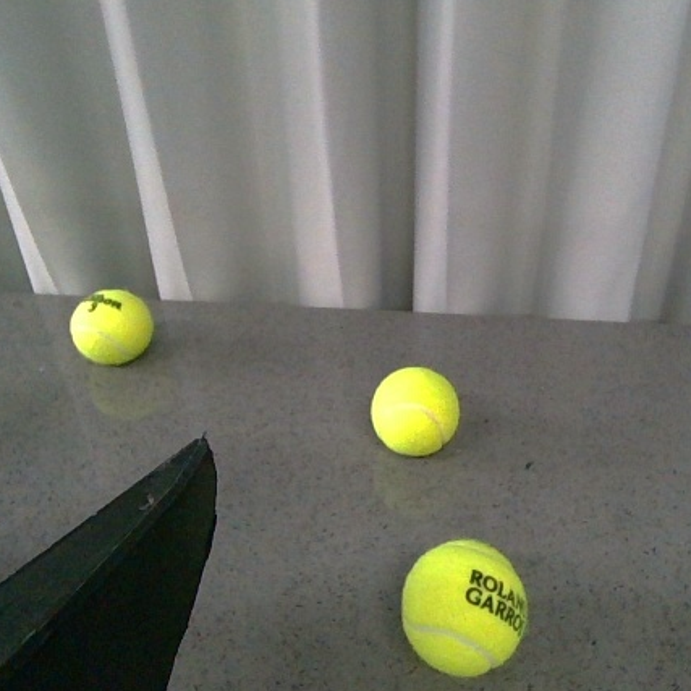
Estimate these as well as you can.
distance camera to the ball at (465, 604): 13 inches
